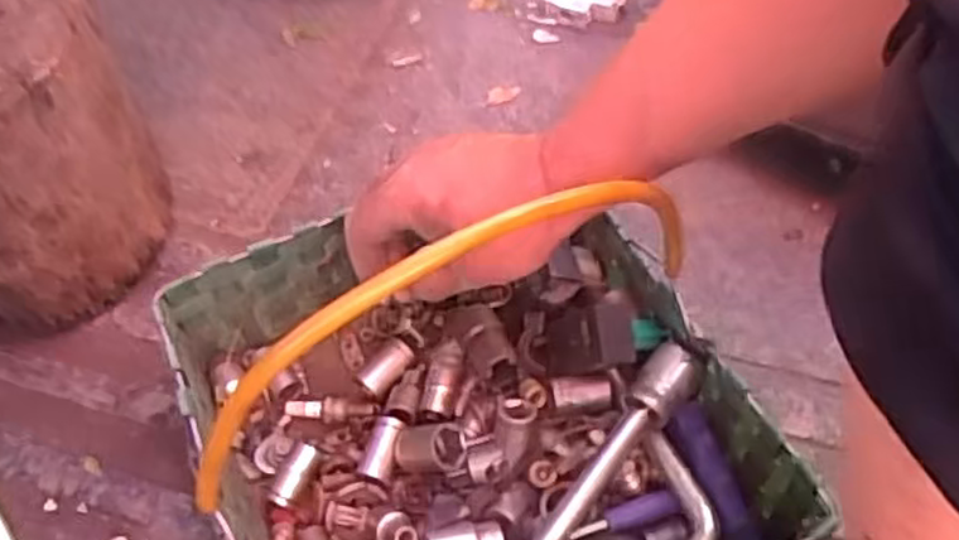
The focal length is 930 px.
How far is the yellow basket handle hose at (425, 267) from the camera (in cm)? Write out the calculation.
Opposite edges: (204, 444), (676, 205)
Actual size ≈ 24.8 cm
Size in the image = √((676 − 204)² + (444 − 205)²) = 529 px
Distance = focal length × actual size / size in the image = 930 × 24.8 / 529 = 43.6 cm
